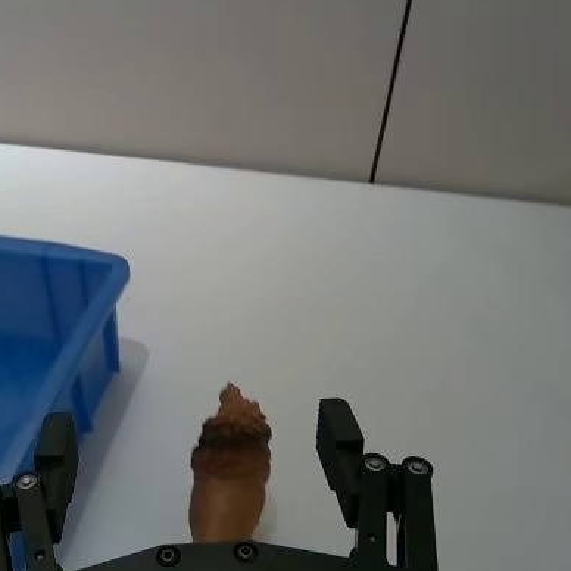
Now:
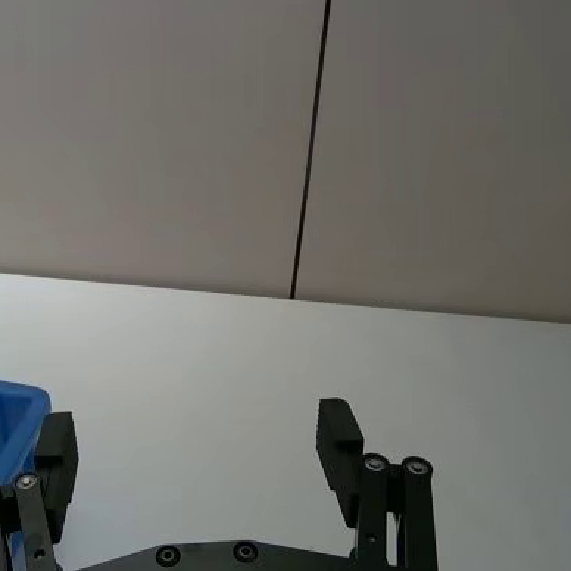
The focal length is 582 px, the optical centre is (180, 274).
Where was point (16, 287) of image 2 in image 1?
[91, 165]
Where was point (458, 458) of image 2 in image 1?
[543, 352]
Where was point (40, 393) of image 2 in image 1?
[120, 261]
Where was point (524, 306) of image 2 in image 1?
out of view
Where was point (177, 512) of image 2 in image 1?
[249, 384]
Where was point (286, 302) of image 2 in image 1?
[367, 187]
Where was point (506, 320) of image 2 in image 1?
out of view
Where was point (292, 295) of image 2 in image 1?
[374, 181]
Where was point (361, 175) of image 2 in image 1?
[465, 49]
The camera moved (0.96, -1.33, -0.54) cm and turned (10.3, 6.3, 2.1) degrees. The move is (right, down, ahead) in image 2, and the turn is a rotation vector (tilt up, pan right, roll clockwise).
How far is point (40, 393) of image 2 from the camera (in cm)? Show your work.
Match in image 1: (120, 261)
Lens distortion: small
Without the rotation = (120, 261) rotated by (-10.3, -6.3, -2.1) degrees = (54, 371)
Disparity in y = 371 - 393 = -22 px
Pixels from centre = 371 - 274 = 97 px
Depth = (focal length * move down - pixels from centre * move ahead) / disparity = (582 * (-1.33) - 97 * (-0.54)) / (-22) = (-774.06 - (-52.38)) / (-22) = -721.68 / (-22) = 32.8 cm
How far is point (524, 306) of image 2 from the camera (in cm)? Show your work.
Match in image 1: out of view, so can't triangulate
Depth by eye ~ 53.8 cm
